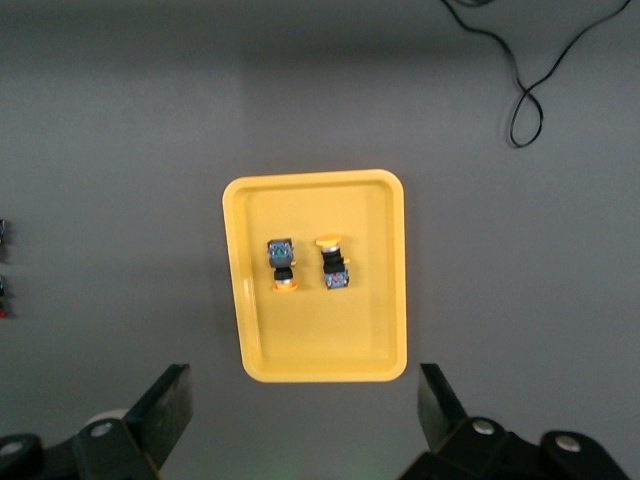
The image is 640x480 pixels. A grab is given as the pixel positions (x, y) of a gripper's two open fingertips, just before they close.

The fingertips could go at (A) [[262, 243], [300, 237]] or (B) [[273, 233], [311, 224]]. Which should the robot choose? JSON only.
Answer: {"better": "A", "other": "finger_hits_object"}

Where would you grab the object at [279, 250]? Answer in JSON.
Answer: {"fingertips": [[268, 264], [302, 261]]}

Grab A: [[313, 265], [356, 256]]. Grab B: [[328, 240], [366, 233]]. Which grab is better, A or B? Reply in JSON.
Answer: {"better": "A", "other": "finger_hits_object"}

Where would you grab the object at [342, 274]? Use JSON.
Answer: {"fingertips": [[317, 262], [351, 256]]}

